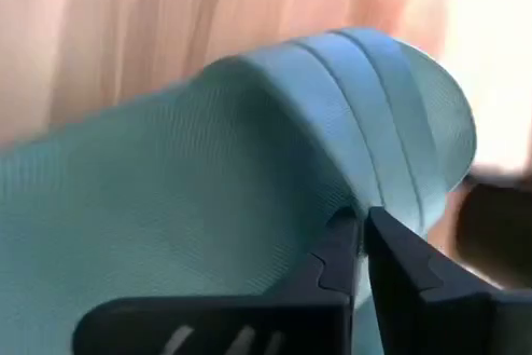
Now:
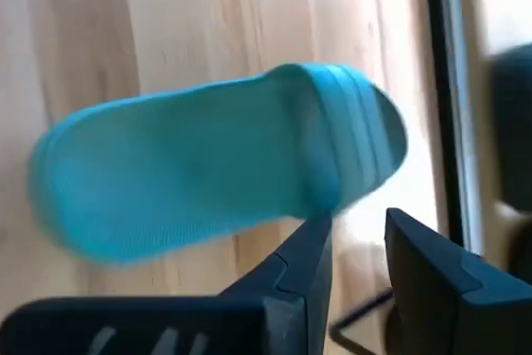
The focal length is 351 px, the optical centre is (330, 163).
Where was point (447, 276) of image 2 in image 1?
on the gripper
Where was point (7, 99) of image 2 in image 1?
out of view
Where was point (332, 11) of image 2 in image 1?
out of view
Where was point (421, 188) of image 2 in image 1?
[520, 102]
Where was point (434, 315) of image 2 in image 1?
on the gripper
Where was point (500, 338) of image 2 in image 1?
on the gripper
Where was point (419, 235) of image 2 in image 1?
on the gripper
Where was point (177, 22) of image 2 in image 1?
out of view
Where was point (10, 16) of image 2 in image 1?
out of view
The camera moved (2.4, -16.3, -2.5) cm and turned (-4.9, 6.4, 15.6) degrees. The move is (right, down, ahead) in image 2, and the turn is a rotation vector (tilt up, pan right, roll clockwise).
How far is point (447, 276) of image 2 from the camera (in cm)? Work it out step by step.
Same point in image 1: it moves with the camera, so can't triangulate
Depth ~ 6.5 cm
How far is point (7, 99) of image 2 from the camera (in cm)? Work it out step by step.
Same point in image 1: out of view, so can't triangulate
Depth ~ 16.0 cm
